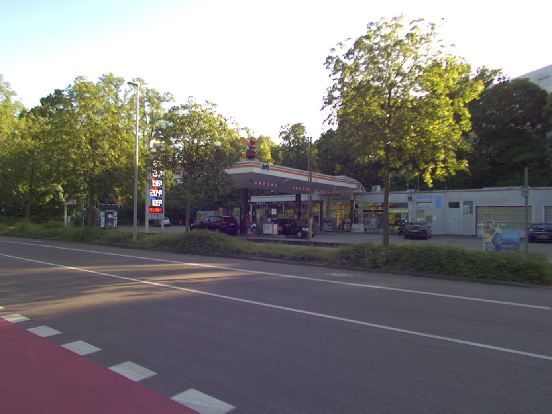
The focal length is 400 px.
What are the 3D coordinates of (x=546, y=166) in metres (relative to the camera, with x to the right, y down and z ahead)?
(32.32, -4.70, 50.61)

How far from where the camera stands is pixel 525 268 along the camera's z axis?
10.6 metres

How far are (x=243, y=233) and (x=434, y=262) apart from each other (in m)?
22.3

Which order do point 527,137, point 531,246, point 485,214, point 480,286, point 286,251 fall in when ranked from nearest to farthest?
point 480,286 → point 531,246 → point 286,251 → point 485,214 → point 527,137

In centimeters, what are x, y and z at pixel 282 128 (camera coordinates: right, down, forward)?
(94, -1287, 6709)

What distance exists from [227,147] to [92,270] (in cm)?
915

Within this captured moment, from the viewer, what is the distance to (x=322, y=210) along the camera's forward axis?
4490 centimetres

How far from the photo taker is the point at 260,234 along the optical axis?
31.7 metres

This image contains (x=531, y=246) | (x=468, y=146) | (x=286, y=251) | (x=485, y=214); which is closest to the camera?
(x=531, y=246)

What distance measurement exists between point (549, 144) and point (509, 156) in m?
11.7

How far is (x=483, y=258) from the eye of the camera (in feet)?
37.3

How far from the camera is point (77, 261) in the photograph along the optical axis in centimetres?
1270

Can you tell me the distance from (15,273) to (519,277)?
1279 centimetres

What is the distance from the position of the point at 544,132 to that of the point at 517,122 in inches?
124

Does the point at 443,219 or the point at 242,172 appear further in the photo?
the point at 443,219

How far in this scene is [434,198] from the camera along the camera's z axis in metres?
38.6

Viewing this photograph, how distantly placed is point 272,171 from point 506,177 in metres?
36.8

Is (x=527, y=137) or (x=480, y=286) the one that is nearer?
(x=480, y=286)

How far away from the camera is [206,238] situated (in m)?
17.5

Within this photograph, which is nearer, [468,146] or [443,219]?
[468,146]

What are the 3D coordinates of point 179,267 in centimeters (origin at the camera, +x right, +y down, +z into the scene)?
(-296, 180, 1195)

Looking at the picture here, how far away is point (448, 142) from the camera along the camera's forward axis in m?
12.7

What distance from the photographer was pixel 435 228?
1517 inches
